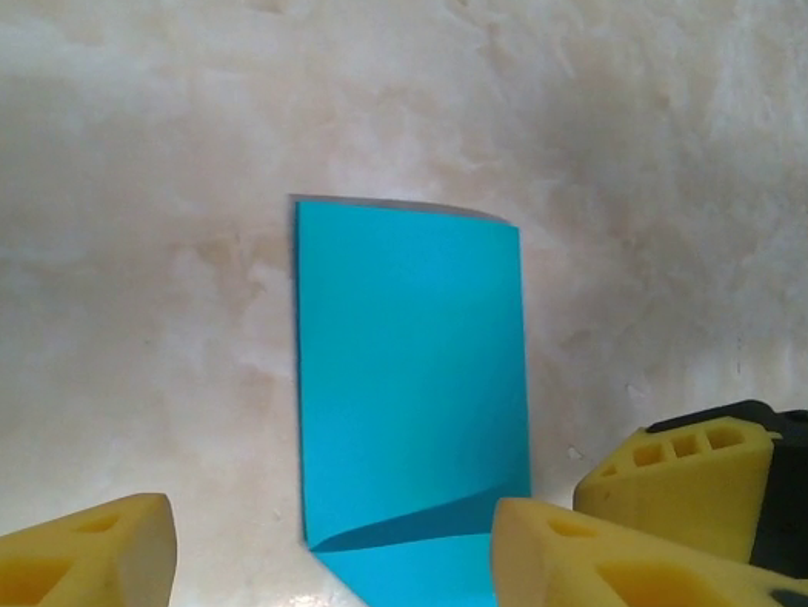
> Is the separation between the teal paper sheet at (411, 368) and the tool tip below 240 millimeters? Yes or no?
yes
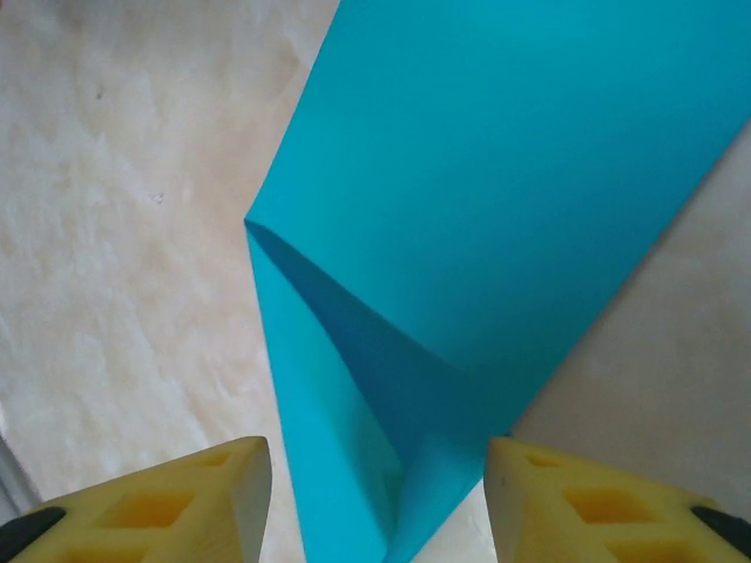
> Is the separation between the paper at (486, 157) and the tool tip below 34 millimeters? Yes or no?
no
